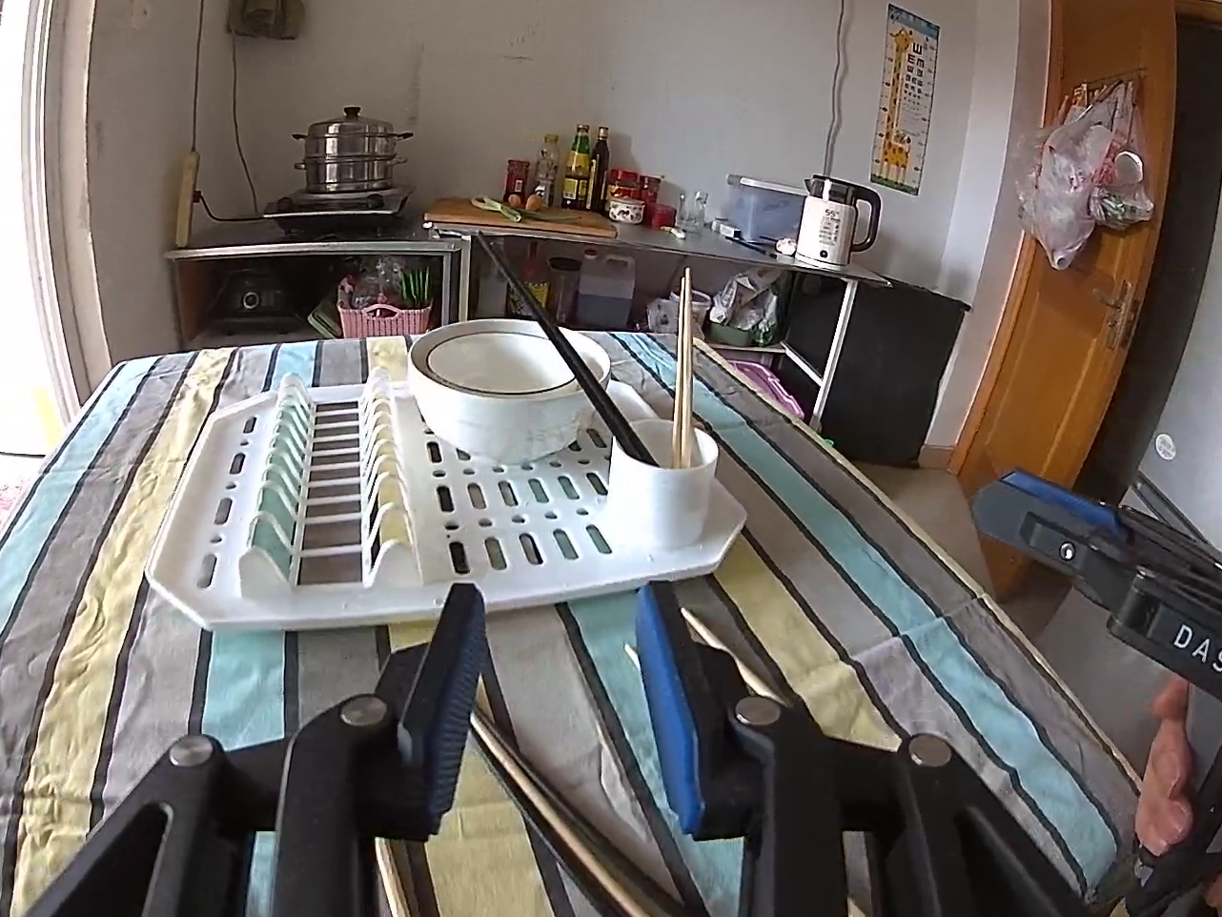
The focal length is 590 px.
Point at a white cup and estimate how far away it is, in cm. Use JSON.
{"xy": [658, 508], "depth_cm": 35.4}
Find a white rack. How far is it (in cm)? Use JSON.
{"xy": [318, 504], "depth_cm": 38.0}
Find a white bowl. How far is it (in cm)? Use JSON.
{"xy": [504, 366], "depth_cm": 47.9}
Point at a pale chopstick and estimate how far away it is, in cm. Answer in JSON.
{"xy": [393, 886], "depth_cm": 17.6}
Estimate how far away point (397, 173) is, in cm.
153.4
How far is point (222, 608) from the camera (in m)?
0.277
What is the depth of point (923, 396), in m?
1.841
